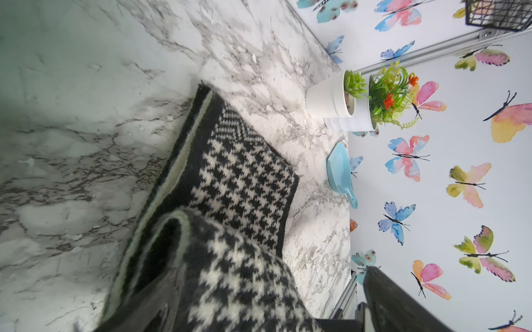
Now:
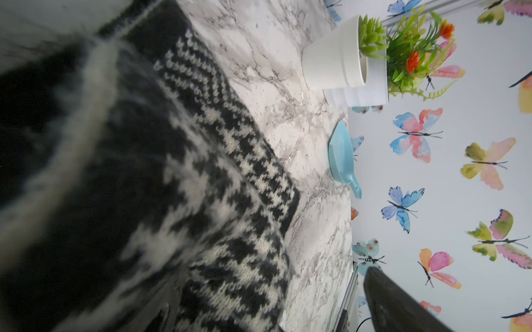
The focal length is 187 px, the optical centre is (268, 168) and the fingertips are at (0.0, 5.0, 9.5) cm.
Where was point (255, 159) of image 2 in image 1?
[265, 163]
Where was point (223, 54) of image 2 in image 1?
[253, 99]
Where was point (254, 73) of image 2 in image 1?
[270, 109]
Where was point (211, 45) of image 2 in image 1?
[247, 94]
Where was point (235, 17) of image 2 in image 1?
[261, 77]
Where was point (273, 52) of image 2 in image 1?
[284, 94]
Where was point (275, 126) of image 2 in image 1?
[283, 143]
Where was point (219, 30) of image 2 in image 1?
[252, 85]
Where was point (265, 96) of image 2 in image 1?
[277, 123]
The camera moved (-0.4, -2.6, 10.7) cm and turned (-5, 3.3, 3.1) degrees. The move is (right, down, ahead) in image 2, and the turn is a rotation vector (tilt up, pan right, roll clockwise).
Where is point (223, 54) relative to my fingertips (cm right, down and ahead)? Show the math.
Match in image 1: (253, 99)
Lens distortion: small
Corrected for the turn = (253, 99) rotated by (5, -3.3, -3.1) degrees = (237, 80)
Parallax in y = 80 - 54 = 26 px
Pixels from centre = 80 - 168 = -88 px
Depth = (focal length × move down - pixels from centre × move ahead) / parallax = (187 × (-2.6) - (-88) × 10.7) / 26 = (-486.2 - (-941.6)) / 26 = 455.4 / 26 = 17.5 cm
Right of the camera ≈ -4.2 cm
Down from the camera ≈ -10.0 cm
From the fingertips = (right, down, depth) - fingertips = (-4.2, -10.0, 17.5) - (0.0, 5.0, 9.5) = (-4.2, -15.0, 8.0) cm
Between the fingers? no
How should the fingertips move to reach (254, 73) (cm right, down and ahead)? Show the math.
Match in image 1: (270, 109)
Lens distortion: small, but non-square pixels can throw off triangulation
Estimated depth ≈ 20.8 cm
Right of the camera ≈ -1.6 cm
Down from the camera ≈ -10.0 cm
From the fingertips = (right, down, depth) - fingertips = (-1.6, -10.0, 20.8) - (0.0, 5.0, 9.5) = (-1.6, -15.0, 11.3) cm
Between the fingers? no
